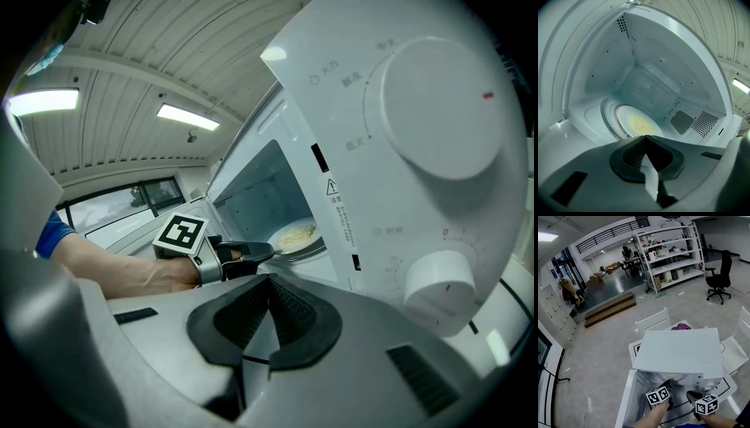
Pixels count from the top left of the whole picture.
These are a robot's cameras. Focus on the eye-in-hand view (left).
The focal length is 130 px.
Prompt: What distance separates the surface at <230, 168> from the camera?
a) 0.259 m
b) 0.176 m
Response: b

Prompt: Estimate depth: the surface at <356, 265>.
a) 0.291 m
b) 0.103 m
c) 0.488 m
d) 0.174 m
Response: b

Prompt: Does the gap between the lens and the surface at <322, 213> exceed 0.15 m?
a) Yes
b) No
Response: b

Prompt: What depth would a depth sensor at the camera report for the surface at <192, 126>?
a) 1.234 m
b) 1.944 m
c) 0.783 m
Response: b

